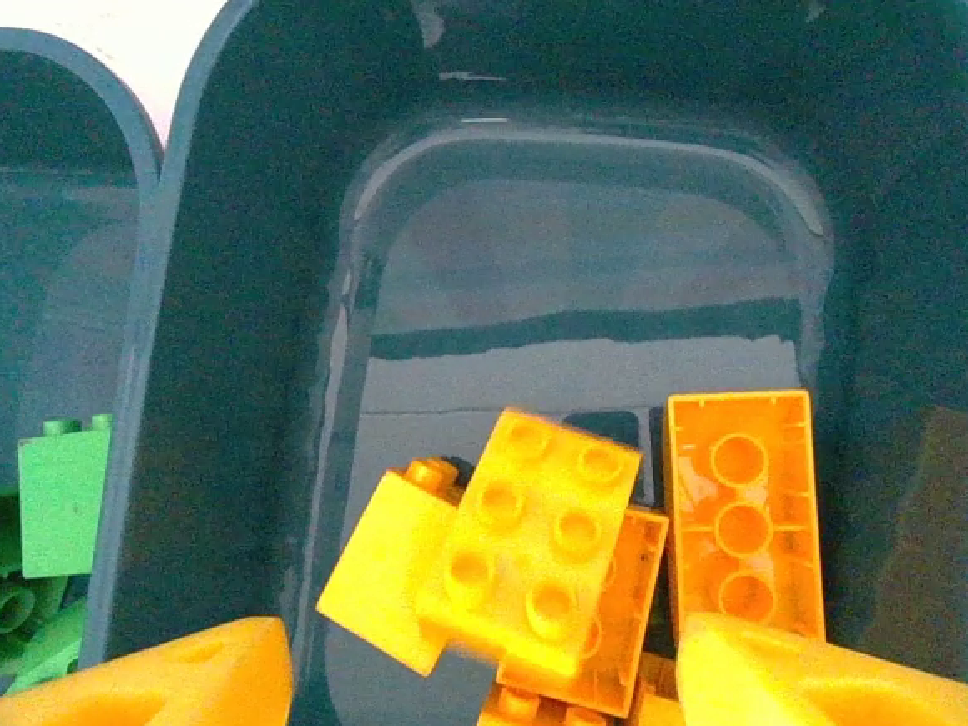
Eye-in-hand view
1. Which object is farther from the gripper's fingertips in 3D space, the yellow-orange lego @ [740, 483] or the dark teal plastic tub @ [439, 212]?
The dark teal plastic tub
2. To be horizontally centred in the wrist-camera photo, does the green lego @ [62, 463] need to move right or left?
Right
3. Vertically in the image, from the dark teal plastic tub @ [439, 212] to the green lego @ [62, 463]: up or down?
Down
